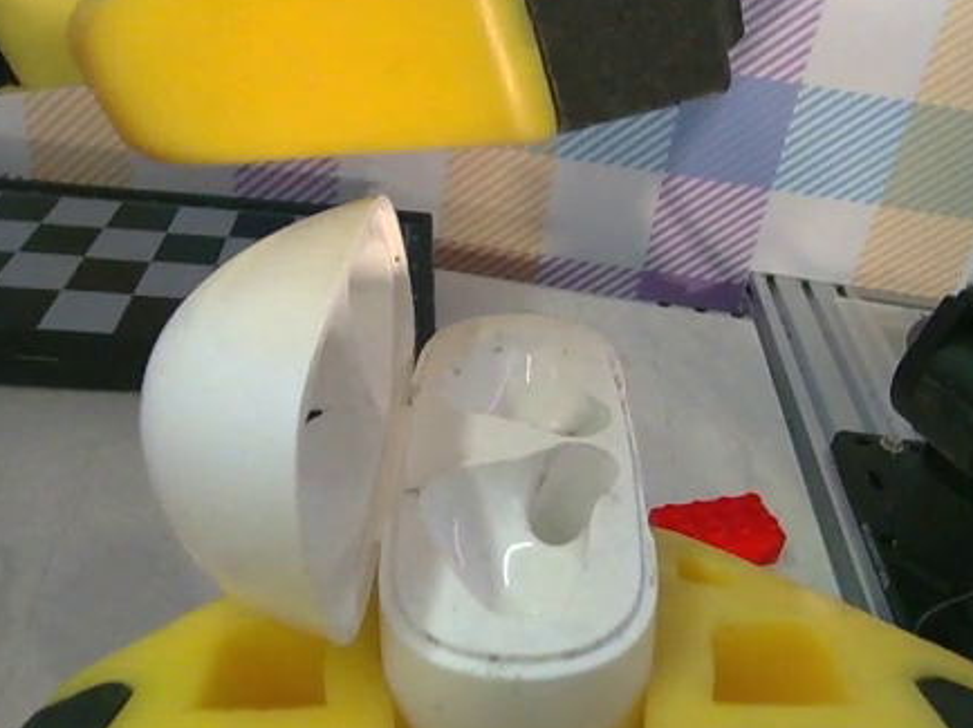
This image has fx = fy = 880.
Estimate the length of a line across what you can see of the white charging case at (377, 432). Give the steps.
True size ≈ 4.2 cm
Endpoints: (206, 282), (650, 673)
Size in pixels = √((650 − 206)² + (673 − 282)²) = 592 px
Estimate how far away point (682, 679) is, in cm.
6.1
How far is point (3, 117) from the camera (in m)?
0.72
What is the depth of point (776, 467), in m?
0.52
